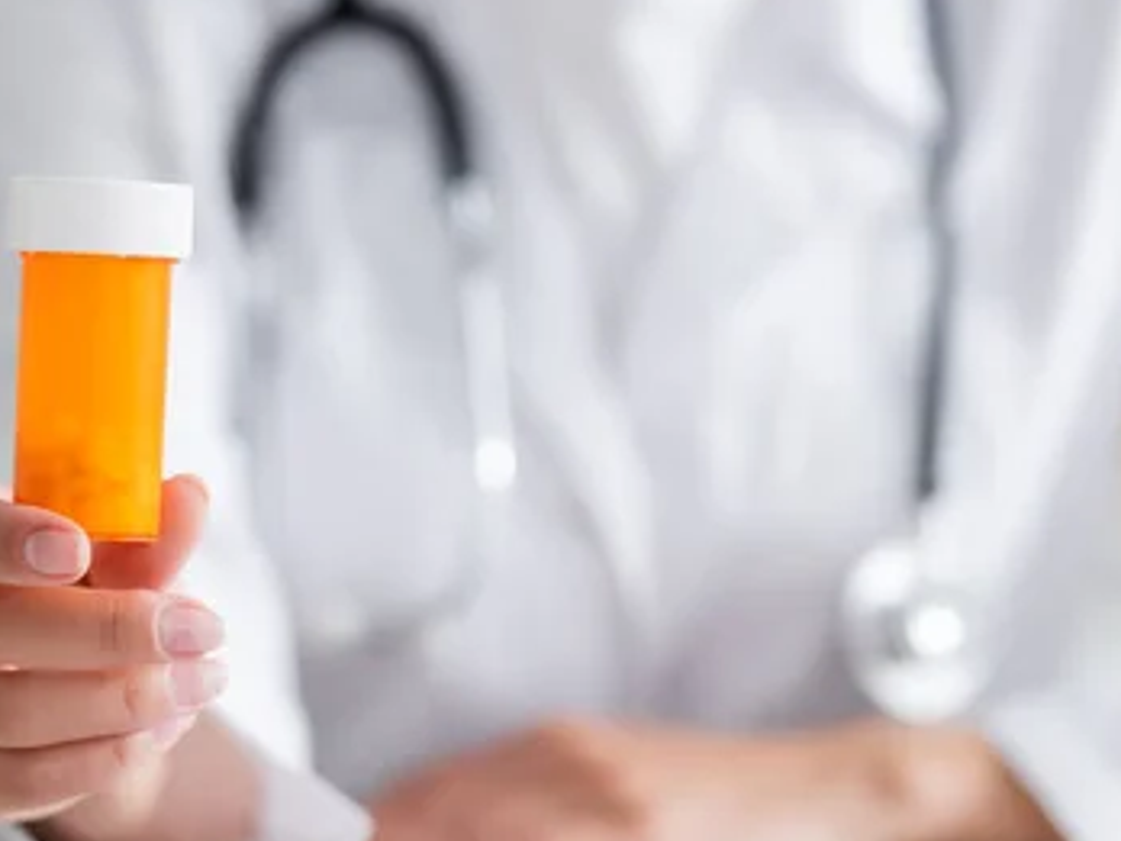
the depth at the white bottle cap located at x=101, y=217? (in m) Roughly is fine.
Its depth is about 0.74 metres.
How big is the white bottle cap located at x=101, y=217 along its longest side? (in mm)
It's about 36 millimetres long.
